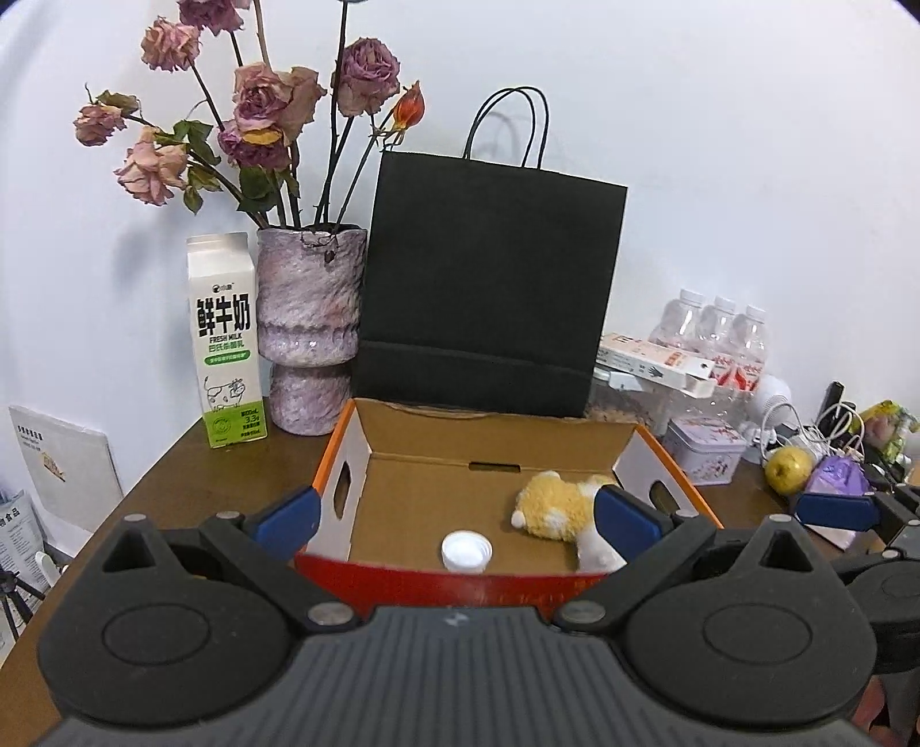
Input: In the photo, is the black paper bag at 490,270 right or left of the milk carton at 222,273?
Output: right
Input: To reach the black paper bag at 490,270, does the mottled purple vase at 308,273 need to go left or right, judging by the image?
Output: right
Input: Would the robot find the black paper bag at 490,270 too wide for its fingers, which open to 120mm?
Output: Yes
